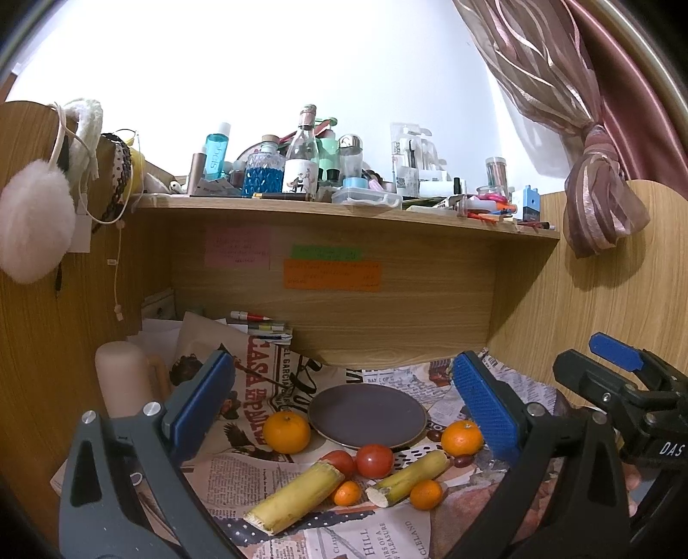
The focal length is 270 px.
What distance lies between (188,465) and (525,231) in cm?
61.2

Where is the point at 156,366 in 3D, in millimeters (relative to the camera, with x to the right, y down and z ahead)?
(-288, 137, 312)

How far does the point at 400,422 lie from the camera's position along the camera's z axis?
0.382m

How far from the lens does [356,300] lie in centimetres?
57.0

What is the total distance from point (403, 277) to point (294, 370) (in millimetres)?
307

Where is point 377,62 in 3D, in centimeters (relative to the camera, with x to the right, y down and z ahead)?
(8.8, -56.8, 52.4)

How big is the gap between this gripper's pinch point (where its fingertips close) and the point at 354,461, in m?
0.239

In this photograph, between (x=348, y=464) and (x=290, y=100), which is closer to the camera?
(x=348, y=464)

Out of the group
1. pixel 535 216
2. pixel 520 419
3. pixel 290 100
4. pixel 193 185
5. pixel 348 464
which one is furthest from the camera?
pixel 290 100

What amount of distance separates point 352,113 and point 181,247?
495mm

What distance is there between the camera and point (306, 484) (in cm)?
20.0

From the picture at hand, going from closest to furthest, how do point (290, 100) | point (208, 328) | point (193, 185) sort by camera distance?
point (193, 185), point (208, 328), point (290, 100)

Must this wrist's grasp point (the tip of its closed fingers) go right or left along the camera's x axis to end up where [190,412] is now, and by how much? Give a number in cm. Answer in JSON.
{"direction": "left", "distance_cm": 4.8}

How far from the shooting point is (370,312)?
577mm

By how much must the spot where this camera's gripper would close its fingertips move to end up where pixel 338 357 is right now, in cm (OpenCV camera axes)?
(-1.3, 14.8, 44.4)

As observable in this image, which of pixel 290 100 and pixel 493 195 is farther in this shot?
pixel 290 100

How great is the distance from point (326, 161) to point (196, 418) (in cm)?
46.6

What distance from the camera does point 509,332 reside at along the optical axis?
534mm

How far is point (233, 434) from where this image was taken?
0.317 metres

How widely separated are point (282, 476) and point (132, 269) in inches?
15.35

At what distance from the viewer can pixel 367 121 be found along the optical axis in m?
0.541

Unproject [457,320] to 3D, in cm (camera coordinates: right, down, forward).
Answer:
(28.2, 11.0, 61.0)

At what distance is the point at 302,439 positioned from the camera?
0.301 metres

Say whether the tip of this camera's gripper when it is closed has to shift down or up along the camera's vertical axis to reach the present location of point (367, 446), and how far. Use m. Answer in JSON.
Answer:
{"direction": "down", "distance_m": 0.178}

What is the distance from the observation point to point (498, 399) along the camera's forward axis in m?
0.071

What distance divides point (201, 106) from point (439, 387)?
2.867ft
